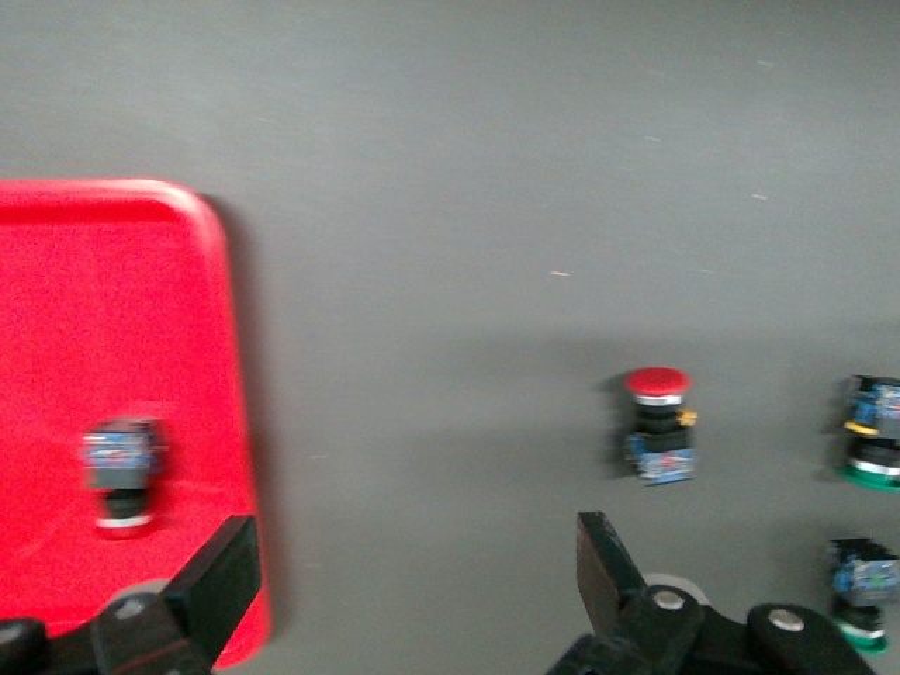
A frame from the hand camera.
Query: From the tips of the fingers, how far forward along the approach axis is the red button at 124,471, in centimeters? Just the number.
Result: 17.4
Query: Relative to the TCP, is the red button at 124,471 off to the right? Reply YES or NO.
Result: NO
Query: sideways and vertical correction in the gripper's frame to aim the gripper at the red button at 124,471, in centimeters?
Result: 19.8 left and 3.4 down
